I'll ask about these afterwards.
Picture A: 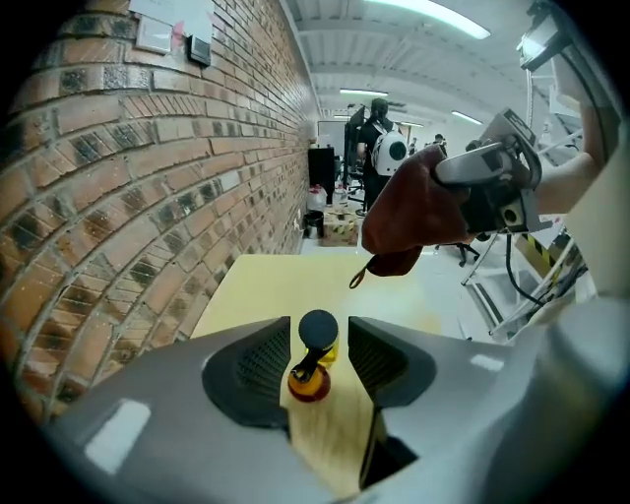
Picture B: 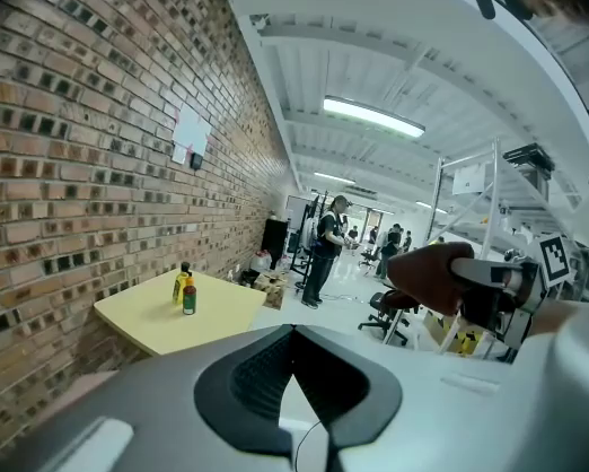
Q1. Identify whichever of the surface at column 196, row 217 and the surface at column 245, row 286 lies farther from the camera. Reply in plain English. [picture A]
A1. The surface at column 245, row 286 is further away.

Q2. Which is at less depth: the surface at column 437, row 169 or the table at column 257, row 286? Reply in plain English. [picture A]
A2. I'd say the surface at column 437, row 169.

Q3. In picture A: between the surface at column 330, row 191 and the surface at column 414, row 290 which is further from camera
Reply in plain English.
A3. The more distant is the surface at column 330, row 191.

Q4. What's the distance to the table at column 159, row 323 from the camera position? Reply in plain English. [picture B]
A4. Around 48.3 centimetres.

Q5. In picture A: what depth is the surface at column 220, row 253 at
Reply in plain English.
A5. Estimated at 42.4 centimetres.

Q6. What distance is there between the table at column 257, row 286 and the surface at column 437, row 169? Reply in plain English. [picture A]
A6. About 45.6 centimetres.

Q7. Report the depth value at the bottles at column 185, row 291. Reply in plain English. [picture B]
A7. Roughly 57.7 centimetres.

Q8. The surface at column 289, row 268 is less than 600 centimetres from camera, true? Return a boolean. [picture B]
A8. true

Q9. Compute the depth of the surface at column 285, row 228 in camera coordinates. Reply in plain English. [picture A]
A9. The depth is 114.2 centimetres.

